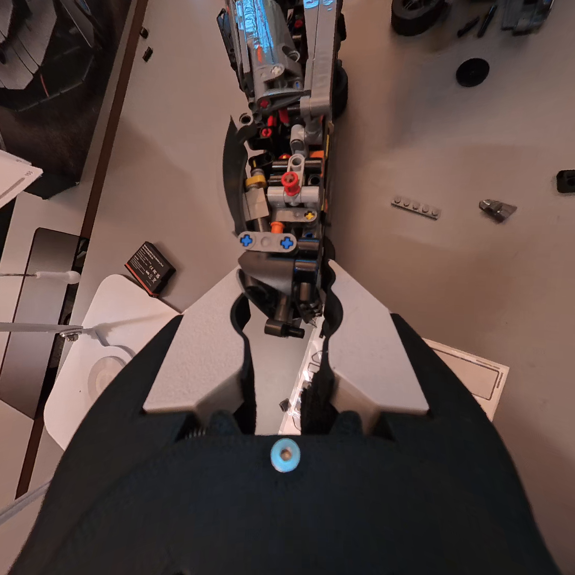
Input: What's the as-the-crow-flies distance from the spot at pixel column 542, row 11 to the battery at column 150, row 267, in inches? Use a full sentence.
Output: Going straight from the spot at pixel column 542, row 11 to the battery at column 150, row 267 covers 16 in.
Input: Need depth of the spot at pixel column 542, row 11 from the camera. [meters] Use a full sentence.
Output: In camera coordinates, the spot at pixel column 542, row 11 has a depth of 0.18 m.
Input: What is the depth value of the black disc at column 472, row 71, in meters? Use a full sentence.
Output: The camera is separated from the black disc at column 472, row 71 by 0.20 m.
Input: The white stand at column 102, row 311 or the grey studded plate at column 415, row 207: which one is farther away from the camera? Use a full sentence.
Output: Of the white stand at column 102, row 311 and the grey studded plate at column 415, row 207, the more remote from the camera is the white stand.
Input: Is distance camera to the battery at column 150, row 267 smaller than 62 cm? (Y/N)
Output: Y
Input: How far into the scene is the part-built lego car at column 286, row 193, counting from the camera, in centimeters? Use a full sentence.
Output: The distance from the camera to the part-built lego car at column 286, row 193 is 11 cm.
